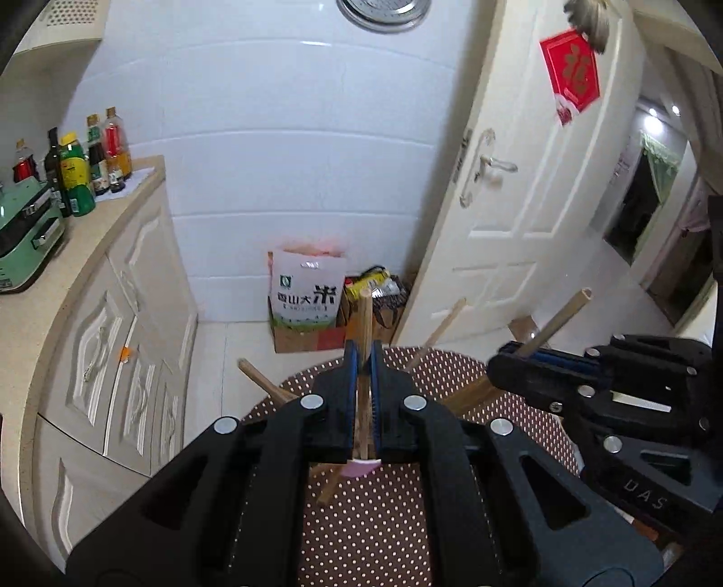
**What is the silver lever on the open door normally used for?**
It is a handle used for opening and closing the door.

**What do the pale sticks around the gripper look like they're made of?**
Wood

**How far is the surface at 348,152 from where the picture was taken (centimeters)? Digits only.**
82.8

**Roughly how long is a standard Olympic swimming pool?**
50 metres

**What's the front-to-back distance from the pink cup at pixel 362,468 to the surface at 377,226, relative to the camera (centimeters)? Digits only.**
81.4

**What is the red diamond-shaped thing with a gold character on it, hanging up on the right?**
A Chinese fortune decoration

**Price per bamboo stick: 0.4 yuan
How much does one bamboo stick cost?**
One bamboo stick costs 0.4 yuan.

